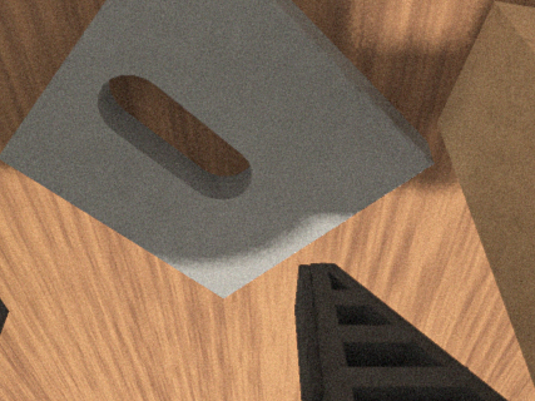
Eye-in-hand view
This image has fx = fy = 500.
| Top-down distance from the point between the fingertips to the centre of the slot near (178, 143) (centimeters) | 2 |
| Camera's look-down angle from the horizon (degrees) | 49 |
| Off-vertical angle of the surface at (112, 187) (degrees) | 90 |
